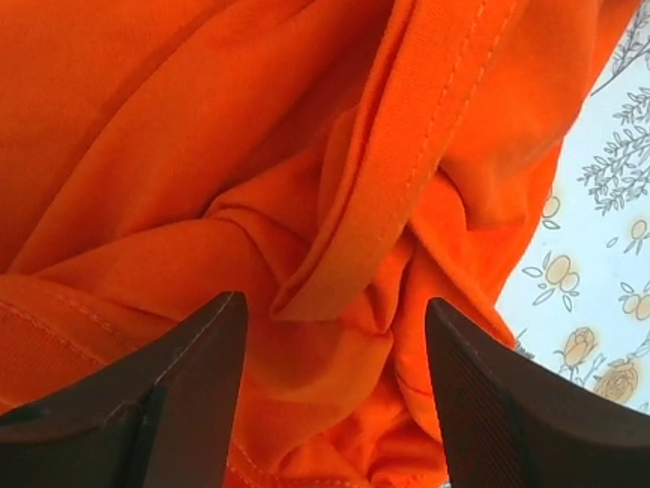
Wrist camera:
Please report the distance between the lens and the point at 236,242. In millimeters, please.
Approximately 163 millimeters

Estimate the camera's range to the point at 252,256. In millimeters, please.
Approximately 165 millimeters

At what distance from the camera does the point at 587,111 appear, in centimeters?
Approximately 21.9 centimeters

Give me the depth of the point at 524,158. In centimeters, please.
Approximately 16.8 centimeters

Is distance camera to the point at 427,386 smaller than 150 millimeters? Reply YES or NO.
NO

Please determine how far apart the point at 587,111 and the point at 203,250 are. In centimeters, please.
Approximately 15.4 centimeters

